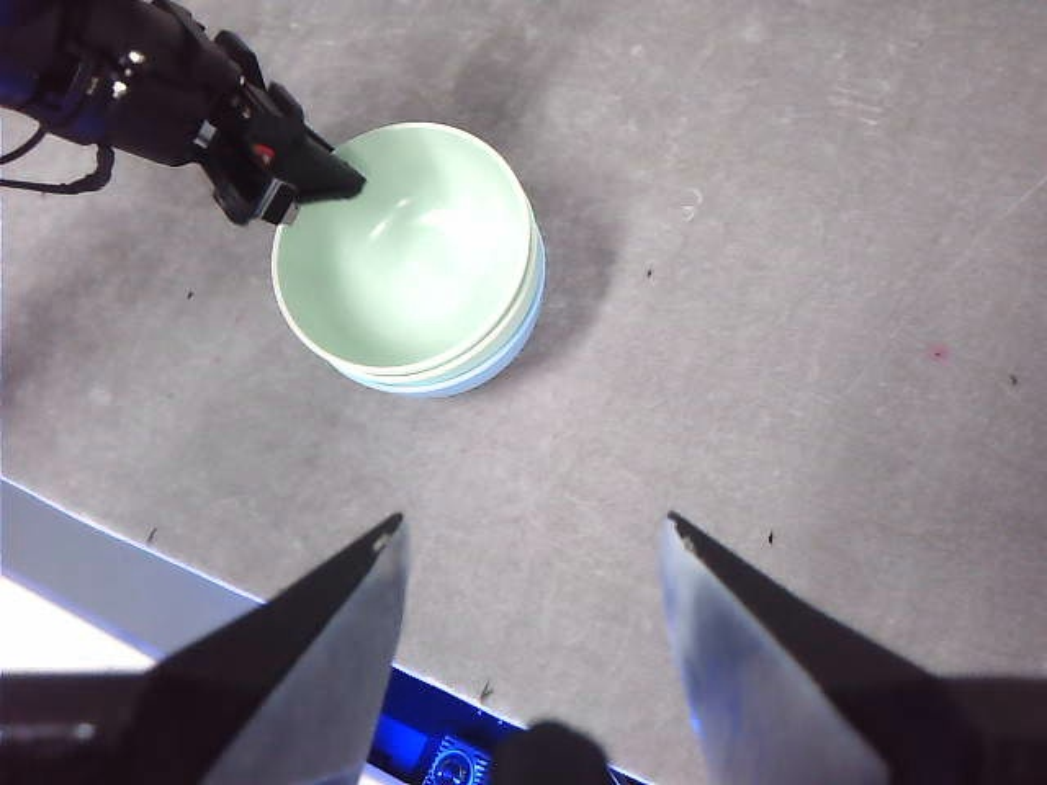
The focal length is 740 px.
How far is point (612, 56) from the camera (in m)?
0.496
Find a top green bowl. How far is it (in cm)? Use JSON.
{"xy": [395, 278], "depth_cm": 43.2}
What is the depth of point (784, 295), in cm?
41.5
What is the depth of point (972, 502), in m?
0.361
